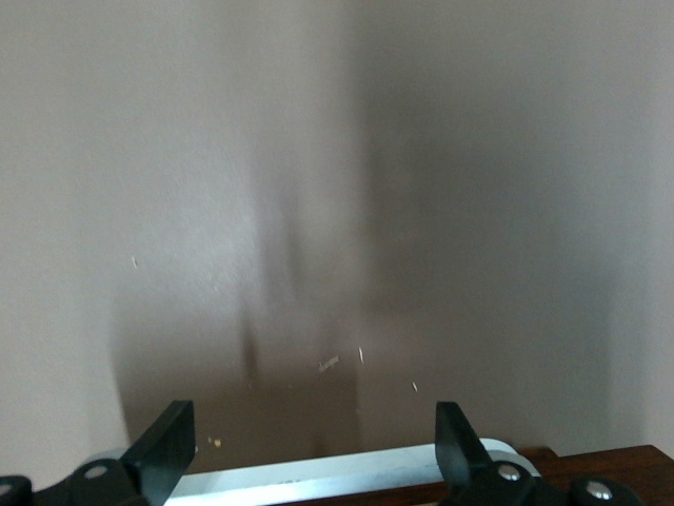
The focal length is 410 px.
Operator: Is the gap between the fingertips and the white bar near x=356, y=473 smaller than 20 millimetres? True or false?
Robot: False.
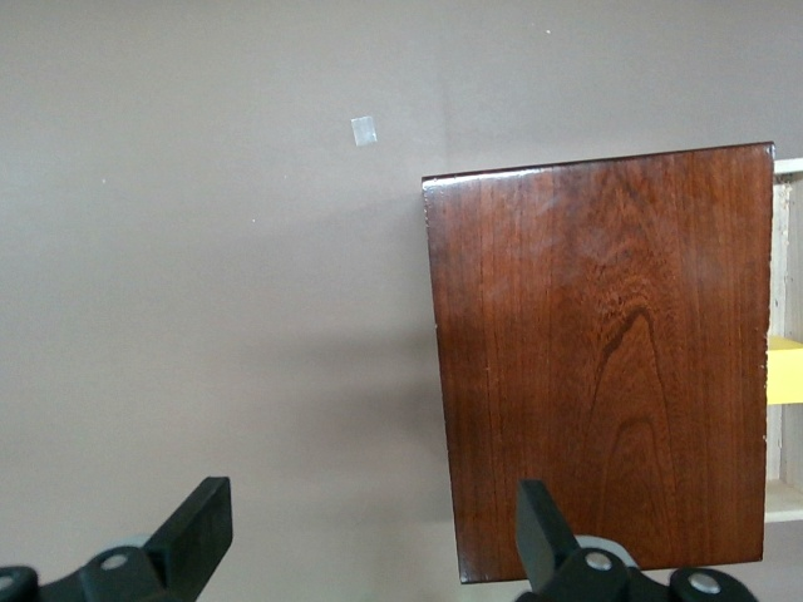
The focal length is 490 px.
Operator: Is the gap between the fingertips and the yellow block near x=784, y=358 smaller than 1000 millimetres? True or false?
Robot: True.
